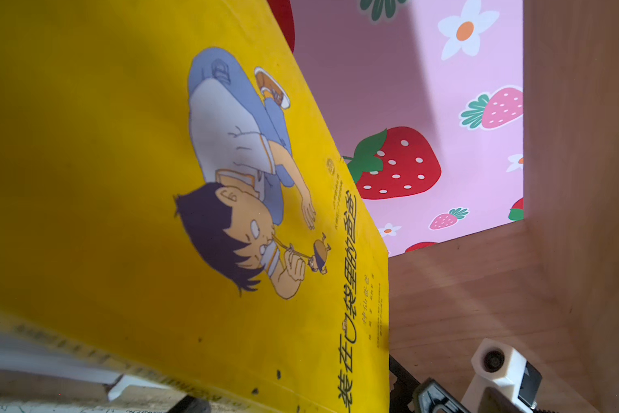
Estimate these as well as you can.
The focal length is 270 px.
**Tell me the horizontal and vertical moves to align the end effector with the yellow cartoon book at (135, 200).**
Left 2.0 in and up 2.6 in

